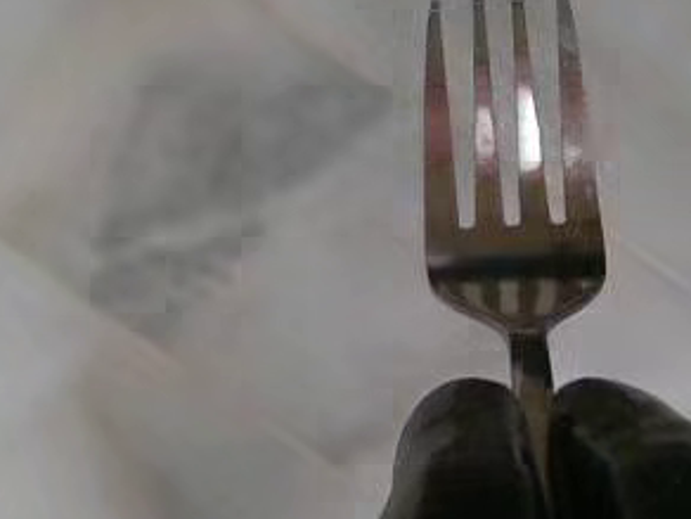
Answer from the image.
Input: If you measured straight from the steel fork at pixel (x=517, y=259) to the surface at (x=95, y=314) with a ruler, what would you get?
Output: 623 mm
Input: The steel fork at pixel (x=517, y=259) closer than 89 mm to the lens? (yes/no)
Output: No
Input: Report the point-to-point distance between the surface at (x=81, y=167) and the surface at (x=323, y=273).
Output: 206 mm
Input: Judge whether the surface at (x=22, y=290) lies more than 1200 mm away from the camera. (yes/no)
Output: No
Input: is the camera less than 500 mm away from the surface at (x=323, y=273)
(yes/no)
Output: No
